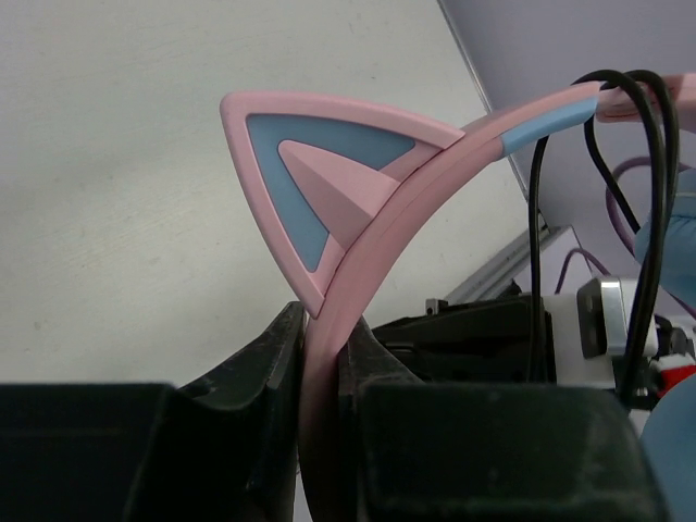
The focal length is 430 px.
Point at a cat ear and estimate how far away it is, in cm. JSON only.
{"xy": [320, 160], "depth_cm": 9.8}
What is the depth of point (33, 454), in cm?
3.1
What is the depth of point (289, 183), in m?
0.099
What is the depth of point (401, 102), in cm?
58.0
